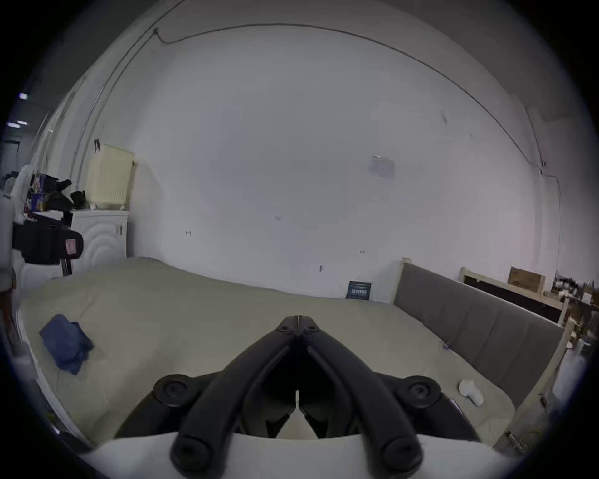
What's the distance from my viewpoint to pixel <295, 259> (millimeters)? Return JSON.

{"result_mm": 1156}

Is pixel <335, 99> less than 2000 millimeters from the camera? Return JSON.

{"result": true}

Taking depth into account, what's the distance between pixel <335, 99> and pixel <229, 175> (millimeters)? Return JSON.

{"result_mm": 987}

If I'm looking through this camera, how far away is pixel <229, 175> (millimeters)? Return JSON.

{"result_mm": 1109}

